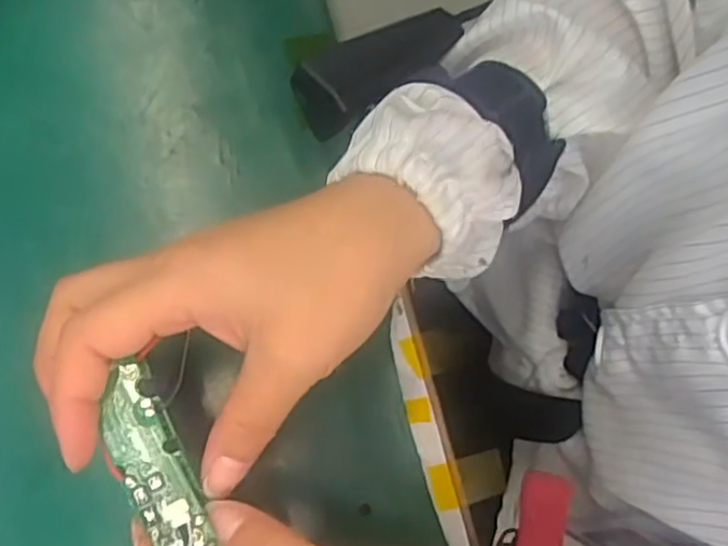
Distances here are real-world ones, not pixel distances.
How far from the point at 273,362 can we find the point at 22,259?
171 millimetres

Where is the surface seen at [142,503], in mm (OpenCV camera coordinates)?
(-72, 75, 232)

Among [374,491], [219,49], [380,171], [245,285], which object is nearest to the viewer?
[245,285]

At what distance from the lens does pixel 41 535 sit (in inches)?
12.32

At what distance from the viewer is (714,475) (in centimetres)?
26.7

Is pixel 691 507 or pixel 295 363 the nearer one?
pixel 295 363

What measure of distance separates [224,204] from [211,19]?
0.097 m

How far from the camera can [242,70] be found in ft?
1.191

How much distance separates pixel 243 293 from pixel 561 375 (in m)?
0.255

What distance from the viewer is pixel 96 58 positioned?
14.10 inches

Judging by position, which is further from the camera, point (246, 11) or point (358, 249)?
point (246, 11)

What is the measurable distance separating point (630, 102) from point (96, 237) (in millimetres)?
238

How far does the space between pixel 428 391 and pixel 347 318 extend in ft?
0.390

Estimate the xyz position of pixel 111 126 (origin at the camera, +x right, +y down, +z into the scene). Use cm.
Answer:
(-12.4, -7.2, 35.3)

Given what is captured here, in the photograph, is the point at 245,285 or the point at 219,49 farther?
the point at 219,49

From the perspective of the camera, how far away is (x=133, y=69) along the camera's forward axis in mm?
359

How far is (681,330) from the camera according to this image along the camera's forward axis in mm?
280

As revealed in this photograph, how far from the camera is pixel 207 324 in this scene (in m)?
0.231

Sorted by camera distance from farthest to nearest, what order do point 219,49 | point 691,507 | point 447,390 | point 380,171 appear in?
point 447,390
point 219,49
point 691,507
point 380,171

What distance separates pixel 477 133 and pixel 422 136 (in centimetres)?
2.0

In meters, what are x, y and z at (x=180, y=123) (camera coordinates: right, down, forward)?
(-0.090, -0.073, 0.356)

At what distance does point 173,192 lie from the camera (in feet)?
1.140

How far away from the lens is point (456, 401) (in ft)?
1.889
